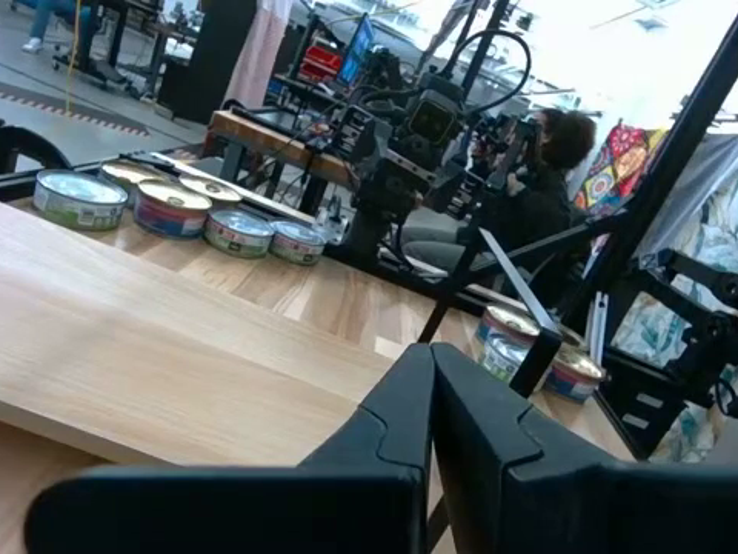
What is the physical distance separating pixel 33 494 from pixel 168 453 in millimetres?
71

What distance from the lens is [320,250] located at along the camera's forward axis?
696 mm

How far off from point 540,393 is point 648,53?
4.72 metres

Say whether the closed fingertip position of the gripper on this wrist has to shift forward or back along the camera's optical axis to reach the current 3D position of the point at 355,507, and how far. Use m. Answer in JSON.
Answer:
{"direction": "back", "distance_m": 0.074}

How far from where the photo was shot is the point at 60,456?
275 millimetres

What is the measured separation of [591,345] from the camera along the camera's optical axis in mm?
714

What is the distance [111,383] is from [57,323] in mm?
62

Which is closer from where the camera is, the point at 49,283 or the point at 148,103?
the point at 49,283

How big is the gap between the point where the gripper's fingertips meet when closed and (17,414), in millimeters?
227

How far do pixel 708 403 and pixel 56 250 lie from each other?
3.068 feet

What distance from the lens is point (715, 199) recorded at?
285.4cm

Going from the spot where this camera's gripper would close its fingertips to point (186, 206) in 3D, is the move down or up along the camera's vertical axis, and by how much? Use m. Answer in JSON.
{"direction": "up", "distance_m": 0.102}

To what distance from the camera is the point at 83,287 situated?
35.0 centimetres

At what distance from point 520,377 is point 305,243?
0.51m

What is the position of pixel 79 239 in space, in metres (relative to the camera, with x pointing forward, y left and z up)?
(0.406, 0.232, 0.030)

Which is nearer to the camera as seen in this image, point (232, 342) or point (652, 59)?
point (232, 342)

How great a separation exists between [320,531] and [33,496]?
282mm

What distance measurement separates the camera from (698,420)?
2.28 m

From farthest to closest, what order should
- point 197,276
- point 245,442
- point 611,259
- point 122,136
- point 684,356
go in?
point 122,136 > point 684,356 > point 611,259 > point 197,276 > point 245,442

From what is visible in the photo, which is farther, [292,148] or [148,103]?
[148,103]

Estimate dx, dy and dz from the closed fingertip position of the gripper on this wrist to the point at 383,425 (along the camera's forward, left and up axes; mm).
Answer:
(-41, 13, 0)

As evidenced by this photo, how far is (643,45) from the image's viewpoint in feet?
13.99

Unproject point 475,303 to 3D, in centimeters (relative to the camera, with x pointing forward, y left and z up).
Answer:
(77.4, -16.7, -4.2)

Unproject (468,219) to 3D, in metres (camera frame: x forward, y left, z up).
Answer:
(1.939, -0.389, 0.225)

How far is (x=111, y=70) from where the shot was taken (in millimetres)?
4910

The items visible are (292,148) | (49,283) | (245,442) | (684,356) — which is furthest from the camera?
(292,148)

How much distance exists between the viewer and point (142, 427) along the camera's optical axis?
25.6 cm
